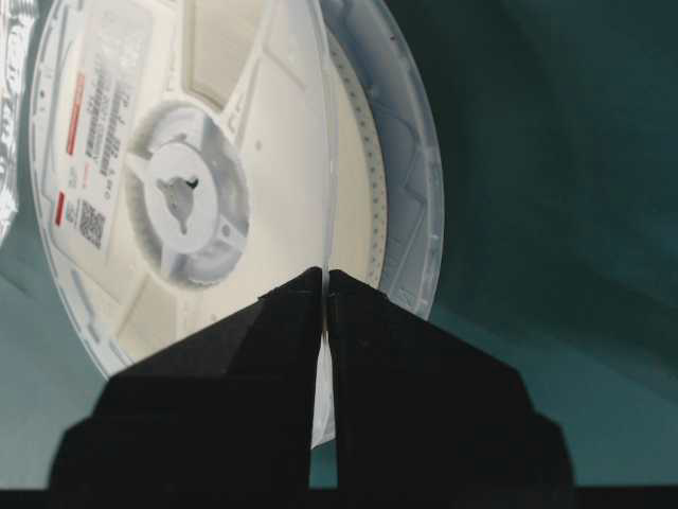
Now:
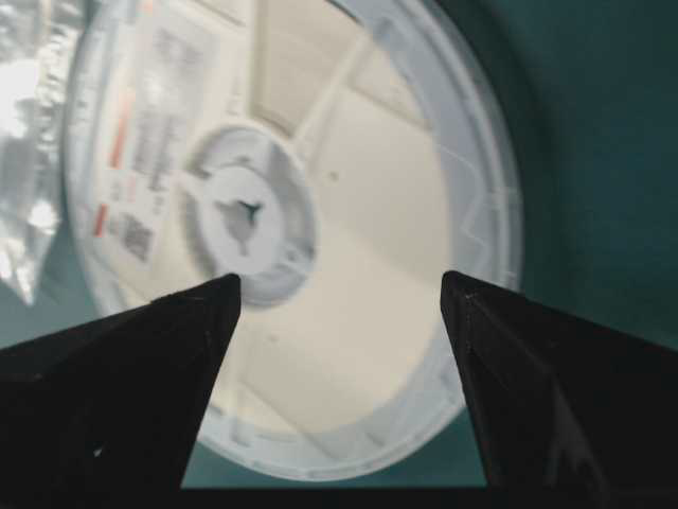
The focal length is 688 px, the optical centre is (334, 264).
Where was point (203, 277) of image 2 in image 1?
[153, 259]
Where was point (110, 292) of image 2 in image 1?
[71, 282]
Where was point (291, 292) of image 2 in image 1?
[229, 269]
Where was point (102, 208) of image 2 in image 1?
[61, 196]
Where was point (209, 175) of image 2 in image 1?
[152, 155]
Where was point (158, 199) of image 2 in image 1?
[108, 183]
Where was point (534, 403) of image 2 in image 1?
on the gripper
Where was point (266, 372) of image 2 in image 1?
hidden
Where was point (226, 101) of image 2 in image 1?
[163, 78]
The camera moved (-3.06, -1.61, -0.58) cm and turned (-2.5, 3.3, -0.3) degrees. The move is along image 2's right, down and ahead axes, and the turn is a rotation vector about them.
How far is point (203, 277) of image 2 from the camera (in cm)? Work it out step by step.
Same point in image 1: (153, 259)
Lens distortion: small
With the camera's turn undone = (153, 259) rotated by (2.5, -3.3, 0.3) degrees = (110, 228)
Parallax in x = 110 − 203 = -93 px
Pixels from centre = 110 − 334 = -224 px
Depth = (focal length × move right − pixels from centre × move ahead) / parallax = (688 × (-3.06) − (-224) × (-0.58)) / (-93) = (-2105.28 − 129.92) / (-93) = -2235.2 / (-93) = 24.0 cm
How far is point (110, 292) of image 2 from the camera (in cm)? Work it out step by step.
Same point in image 1: (71, 282)
Lens distortion: small
With the camera's turn undone = (71, 282) rotated by (2.5, -3.3, 0.3) degrees = (25, 251)
Parallax in x = 25 − 110 = -85 px
Pixels from centre = 25 − 334 = -309 px
Depth = (focal length × move right − pixels from centre × move ahead) / parallax = (688 × (-3.06) − (-309) × (-0.58)) / (-85) = (-2105.28 − 179.22) / (-85) = -2284.5 / (-85) = 26.9 cm
